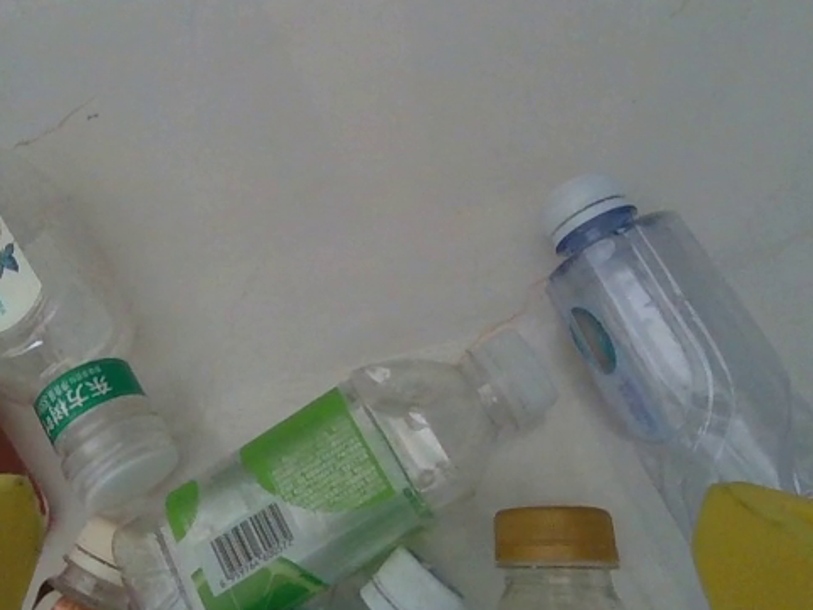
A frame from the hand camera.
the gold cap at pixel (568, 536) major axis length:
3.8 centimetres
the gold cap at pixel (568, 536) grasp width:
1.8 centimetres
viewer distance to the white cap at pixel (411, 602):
20.8 centimetres
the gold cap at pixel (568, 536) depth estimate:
21.2 centimetres
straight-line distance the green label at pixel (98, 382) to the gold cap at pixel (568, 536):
17.9 centimetres
